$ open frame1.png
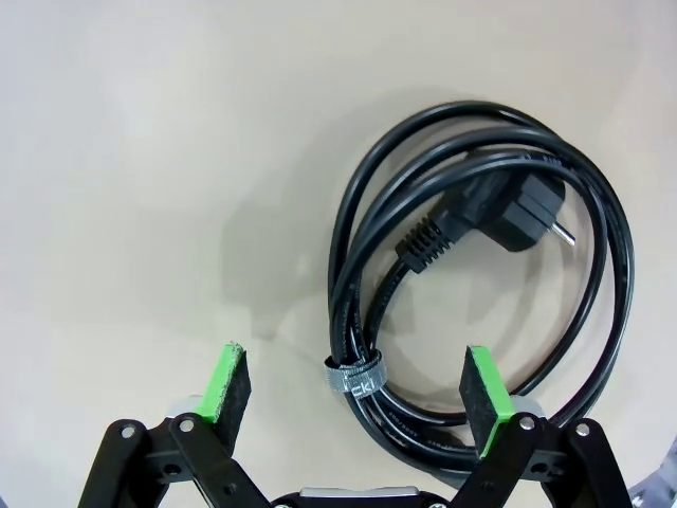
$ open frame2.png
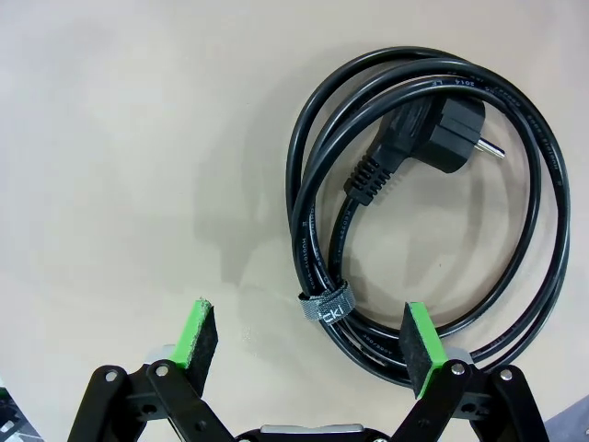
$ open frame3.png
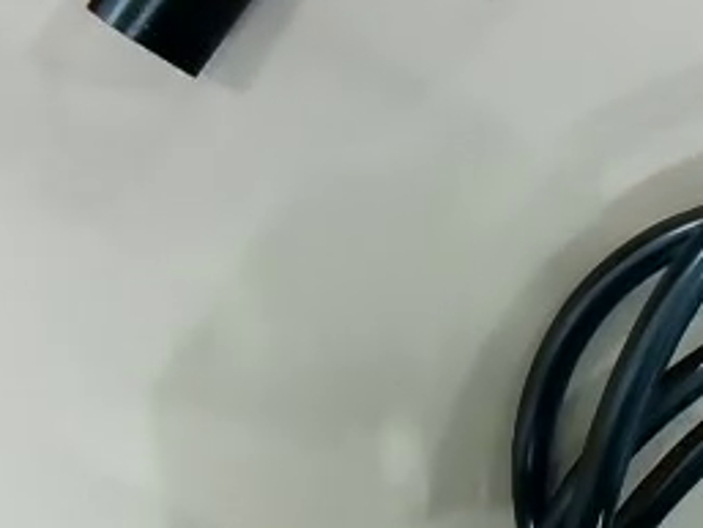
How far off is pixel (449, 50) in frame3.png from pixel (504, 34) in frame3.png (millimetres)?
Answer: 7 millimeters.
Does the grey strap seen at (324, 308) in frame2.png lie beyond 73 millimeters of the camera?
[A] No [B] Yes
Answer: [B]
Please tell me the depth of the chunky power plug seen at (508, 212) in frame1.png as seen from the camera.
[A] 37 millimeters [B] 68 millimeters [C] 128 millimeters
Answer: [C]
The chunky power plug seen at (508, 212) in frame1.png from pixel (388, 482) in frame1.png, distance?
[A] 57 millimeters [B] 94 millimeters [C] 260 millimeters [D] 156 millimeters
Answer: [D]
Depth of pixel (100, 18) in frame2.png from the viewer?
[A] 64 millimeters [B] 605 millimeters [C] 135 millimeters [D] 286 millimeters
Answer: [C]
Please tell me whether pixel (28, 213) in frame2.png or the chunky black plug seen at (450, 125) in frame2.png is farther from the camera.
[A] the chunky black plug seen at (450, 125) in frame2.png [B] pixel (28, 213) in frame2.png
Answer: [B]
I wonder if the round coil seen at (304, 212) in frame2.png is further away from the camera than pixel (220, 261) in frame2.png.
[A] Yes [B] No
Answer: [B]
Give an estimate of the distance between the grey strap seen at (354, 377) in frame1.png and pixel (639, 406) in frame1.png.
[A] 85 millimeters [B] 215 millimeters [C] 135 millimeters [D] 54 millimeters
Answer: [B]
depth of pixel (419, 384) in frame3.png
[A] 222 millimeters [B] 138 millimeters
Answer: [B]
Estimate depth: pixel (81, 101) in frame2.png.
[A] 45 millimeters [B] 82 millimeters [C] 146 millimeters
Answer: [C]
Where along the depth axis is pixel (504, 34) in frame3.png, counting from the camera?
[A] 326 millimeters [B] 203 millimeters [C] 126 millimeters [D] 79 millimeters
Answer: [C]
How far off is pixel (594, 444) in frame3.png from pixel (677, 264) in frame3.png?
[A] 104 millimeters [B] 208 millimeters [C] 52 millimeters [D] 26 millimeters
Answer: [D]
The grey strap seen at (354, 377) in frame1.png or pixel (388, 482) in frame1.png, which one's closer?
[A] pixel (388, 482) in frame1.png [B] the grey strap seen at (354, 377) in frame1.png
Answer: [B]
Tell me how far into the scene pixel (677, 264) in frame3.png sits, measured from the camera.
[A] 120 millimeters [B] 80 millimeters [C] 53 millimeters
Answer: [A]
